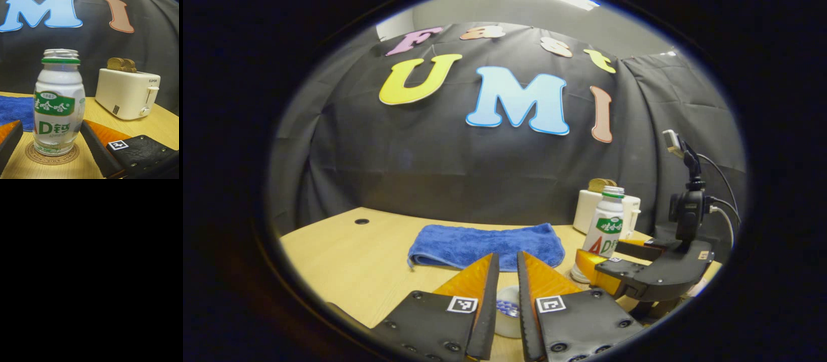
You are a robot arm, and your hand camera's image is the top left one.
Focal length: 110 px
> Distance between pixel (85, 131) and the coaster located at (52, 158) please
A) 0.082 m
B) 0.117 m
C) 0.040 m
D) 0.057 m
A) 0.082 m
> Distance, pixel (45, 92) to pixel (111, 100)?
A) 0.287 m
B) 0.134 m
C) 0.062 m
A) 0.287 m
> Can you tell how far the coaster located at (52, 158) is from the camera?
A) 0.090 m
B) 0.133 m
B) 0.133 m
